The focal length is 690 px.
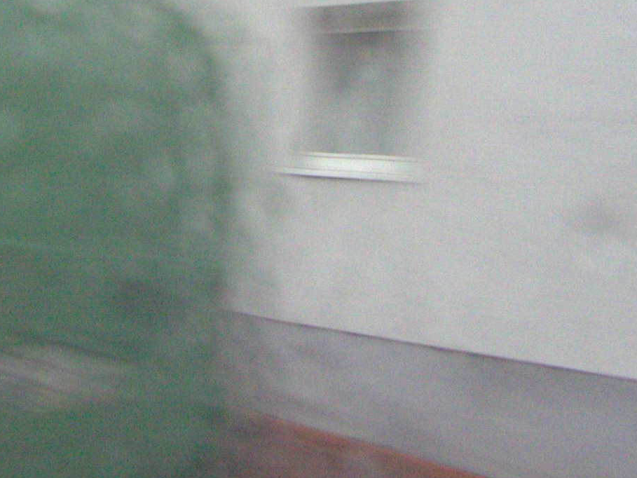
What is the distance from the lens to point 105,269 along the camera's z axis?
7.21 ft

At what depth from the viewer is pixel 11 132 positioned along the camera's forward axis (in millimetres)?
1886

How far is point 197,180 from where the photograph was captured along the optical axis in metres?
2.77

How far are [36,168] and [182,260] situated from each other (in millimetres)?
811

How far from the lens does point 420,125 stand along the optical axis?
16.7 feet

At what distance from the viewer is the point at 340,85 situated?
575 centimetres

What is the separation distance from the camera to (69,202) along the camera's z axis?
211cm

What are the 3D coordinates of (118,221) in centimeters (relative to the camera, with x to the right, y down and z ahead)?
(-69, -6, 233)

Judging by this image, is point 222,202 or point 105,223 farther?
point 222,202

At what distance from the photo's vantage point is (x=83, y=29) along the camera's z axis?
217cm

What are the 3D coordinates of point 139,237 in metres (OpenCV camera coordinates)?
(-0.64, 0.00, 2.39)

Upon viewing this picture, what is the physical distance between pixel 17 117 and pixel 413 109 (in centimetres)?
385

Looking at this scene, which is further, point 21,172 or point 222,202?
point 222,202

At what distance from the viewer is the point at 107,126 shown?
2.26 metres

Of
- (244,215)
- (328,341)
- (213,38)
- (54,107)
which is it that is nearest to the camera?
(54,107)

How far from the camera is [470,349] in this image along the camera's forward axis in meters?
4.93

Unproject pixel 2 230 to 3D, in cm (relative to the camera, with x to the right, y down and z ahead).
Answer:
(-89, -2, 184)

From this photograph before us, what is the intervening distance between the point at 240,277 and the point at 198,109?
752 millimetres

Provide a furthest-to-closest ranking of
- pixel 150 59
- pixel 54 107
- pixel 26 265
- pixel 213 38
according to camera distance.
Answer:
pixel 213 38 > pixel 150 59 > pixel 54 107 > pixel 26 265

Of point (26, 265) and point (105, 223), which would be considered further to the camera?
point (105, 223)

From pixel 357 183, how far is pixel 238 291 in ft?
7.70

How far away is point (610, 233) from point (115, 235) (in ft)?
11.3

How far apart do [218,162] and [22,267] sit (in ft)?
3.79
